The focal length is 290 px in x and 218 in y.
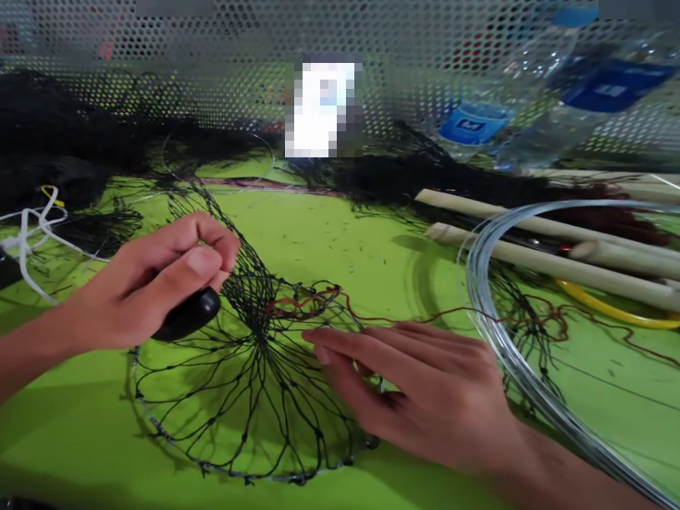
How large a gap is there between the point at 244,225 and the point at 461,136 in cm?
34.0

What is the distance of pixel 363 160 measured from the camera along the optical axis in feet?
1.650

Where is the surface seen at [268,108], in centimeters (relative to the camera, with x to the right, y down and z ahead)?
(-15.0, -43.9, 66.4)

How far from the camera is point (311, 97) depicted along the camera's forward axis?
0.448 metres

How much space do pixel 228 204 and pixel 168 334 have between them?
302 millimetres

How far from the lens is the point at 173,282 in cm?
11.5

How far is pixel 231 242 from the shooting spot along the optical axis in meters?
0.145

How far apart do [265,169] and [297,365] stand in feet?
1.264

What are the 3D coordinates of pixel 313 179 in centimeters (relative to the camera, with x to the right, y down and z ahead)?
(-3.8, -15.1, 47.0)

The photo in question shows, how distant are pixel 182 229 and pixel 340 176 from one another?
1.249ft

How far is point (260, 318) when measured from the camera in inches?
9.14

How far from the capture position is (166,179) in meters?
0.387

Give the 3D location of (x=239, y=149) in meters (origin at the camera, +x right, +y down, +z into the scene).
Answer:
(-0.158, -0.240, 0.483)

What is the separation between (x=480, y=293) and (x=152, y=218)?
14.46 inches

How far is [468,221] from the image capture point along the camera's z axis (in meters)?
0.470

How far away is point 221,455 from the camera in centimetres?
18.6

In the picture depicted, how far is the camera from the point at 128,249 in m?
0.121
